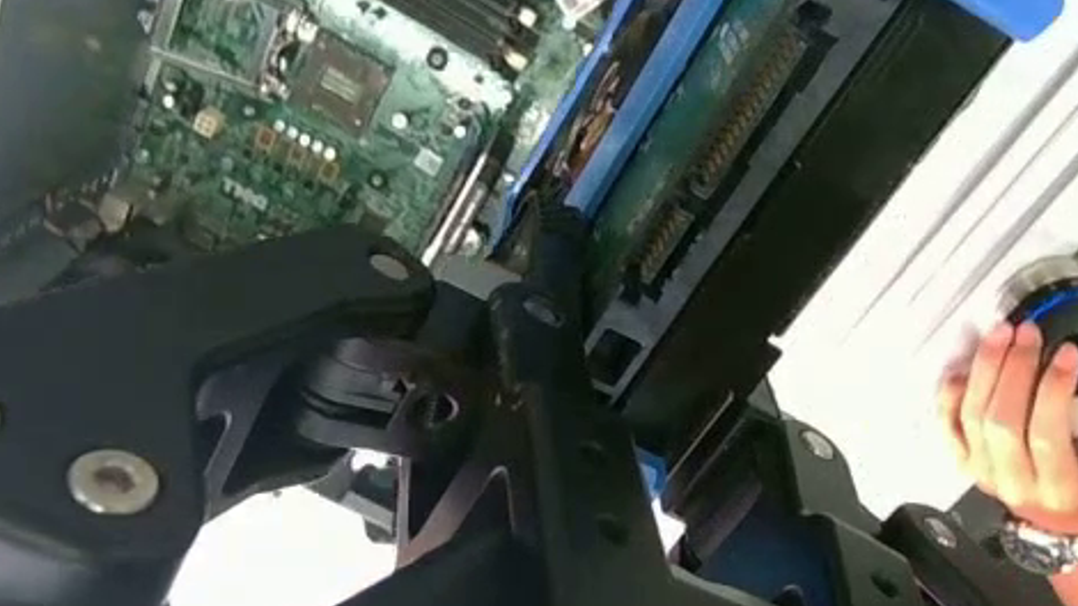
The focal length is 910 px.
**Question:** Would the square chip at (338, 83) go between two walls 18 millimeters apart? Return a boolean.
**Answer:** False

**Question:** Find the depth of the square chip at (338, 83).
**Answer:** 46.6 centimeters.

